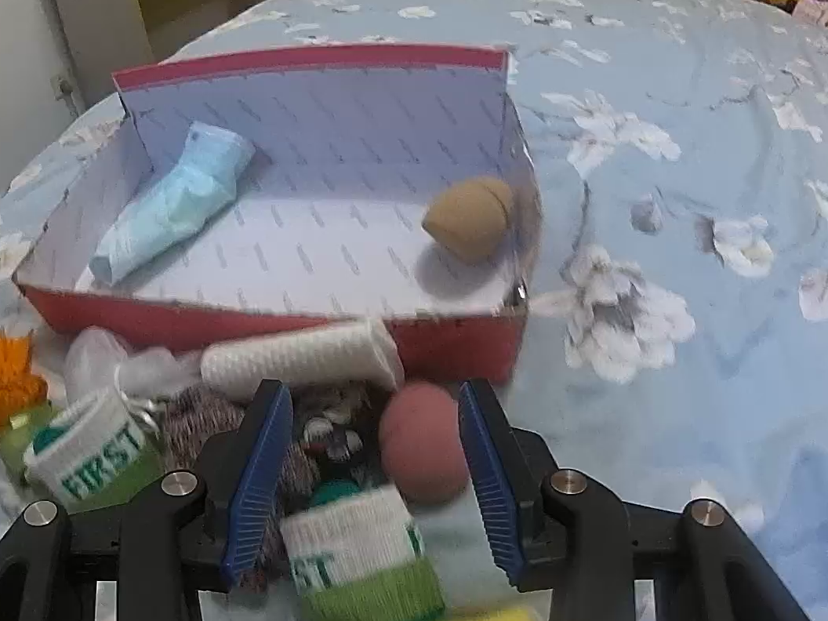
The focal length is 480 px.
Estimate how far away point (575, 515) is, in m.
0.07
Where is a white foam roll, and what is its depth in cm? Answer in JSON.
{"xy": [357, 350], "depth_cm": 16.7}
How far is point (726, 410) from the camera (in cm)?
17.8
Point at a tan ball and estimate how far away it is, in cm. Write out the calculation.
Location: (466, 219)
Edge pixels: (442, 193), (503, 235)
Span in pixels = √((503 − 442)² + (235 − 193)²) = 74 px
Physical span ≈ 3.8 cm
Distance from the camera = focal length × physical span ÷ span in pixels = 480 × 3.8 ÷ 74 = 24.6 cm
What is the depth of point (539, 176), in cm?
30.0
